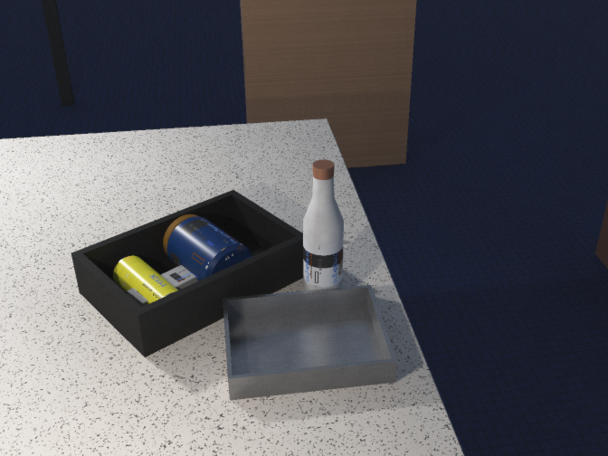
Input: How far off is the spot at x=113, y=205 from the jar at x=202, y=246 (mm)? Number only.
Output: 347
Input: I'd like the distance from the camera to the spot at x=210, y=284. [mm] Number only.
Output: 1100
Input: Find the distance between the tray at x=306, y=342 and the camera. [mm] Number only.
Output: 1092
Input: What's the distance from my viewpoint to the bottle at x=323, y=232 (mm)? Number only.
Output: 1091
